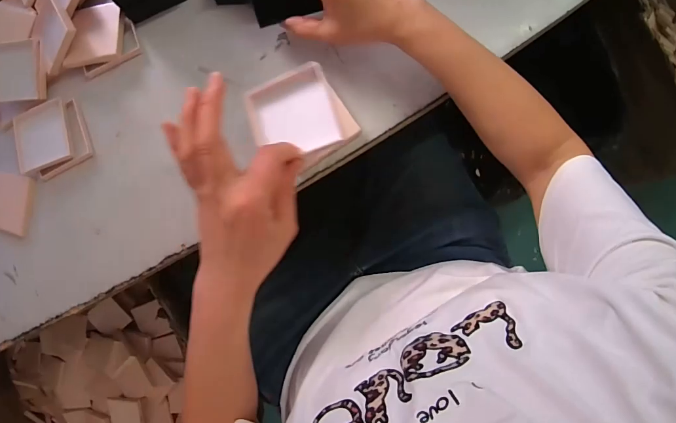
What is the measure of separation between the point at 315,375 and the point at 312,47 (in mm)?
340

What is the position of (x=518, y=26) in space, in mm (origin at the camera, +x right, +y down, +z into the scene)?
(253, -225, 455)

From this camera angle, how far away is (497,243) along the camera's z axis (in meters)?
0.541

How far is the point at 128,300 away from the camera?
2.535 ft

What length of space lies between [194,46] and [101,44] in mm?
111

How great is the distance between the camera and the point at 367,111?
425 millimetres

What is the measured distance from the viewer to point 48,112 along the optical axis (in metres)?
0.364

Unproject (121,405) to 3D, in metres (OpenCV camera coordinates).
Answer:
(-0.412, 0.418, 0.681)

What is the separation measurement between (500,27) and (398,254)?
1.023ft

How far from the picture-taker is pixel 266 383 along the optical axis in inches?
21.33

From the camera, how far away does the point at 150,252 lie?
41.0 cm

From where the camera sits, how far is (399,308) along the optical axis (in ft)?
1.260

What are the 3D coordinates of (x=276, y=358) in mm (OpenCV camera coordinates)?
(-77, 206, 536)

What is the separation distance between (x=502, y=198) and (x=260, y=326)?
44.1cm

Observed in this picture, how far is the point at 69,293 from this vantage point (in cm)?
39.3

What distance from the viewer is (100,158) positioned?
0.397 m
